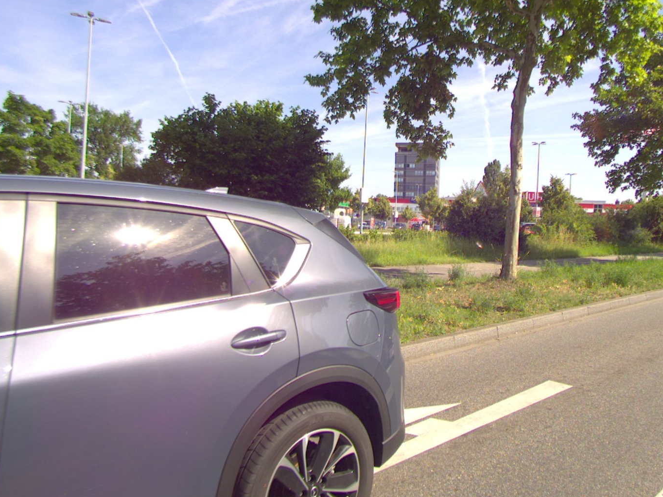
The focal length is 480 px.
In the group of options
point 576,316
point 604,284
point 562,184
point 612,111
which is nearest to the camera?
point 576,316

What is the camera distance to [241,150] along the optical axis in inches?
526

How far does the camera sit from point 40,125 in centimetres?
2943

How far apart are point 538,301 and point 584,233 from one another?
23.4 meters

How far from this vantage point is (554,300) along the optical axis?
883 centimetres

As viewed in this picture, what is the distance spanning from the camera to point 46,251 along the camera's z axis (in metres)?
1.80

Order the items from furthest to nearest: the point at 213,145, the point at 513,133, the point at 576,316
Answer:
the point at 213,145 → the point at 513,133 → the point at 576,316

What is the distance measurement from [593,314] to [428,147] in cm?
711

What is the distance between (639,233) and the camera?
114 ft

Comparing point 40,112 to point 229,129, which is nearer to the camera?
point 229,129

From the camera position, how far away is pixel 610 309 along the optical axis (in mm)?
8996

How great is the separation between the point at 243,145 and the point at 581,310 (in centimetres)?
951

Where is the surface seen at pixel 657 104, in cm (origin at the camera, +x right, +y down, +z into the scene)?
(1193, -506, 1693)

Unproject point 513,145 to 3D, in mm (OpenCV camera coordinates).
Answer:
(4046, -2199, 10447)

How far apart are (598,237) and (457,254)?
15713 mm

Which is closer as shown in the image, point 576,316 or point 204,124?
point 576,316

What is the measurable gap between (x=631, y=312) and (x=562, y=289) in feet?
5.03

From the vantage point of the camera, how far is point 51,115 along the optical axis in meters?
31.3

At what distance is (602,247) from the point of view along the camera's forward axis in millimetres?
28011

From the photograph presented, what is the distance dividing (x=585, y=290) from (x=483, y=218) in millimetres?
13207

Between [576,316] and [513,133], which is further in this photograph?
[513,133]

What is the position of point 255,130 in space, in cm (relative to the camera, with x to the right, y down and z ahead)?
(-218, -328, 1392)

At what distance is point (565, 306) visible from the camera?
8466mm
